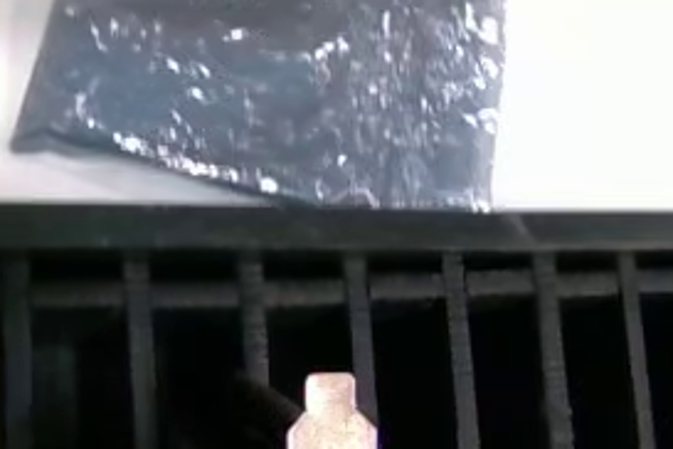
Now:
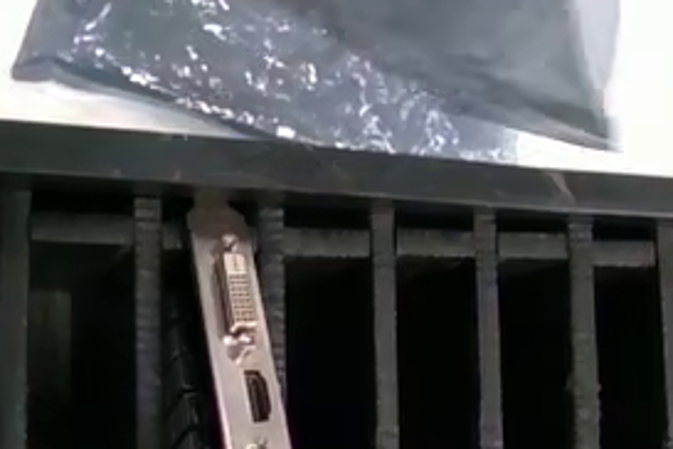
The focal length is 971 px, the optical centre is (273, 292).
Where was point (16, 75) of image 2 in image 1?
[14, 148]
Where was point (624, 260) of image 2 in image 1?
[589, 290]
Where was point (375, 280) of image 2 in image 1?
[352, 323]
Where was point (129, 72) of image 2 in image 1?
[119, 139]
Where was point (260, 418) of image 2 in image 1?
moved
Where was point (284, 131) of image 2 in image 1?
[268, 185]
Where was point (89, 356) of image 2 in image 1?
[95, 407]
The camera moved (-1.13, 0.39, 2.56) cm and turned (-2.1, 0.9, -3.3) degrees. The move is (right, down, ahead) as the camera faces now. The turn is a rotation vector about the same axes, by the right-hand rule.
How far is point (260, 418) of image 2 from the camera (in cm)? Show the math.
Same point in image 1: it moved, so can't triangulate
Depth by eye ≈ 27.7 cm
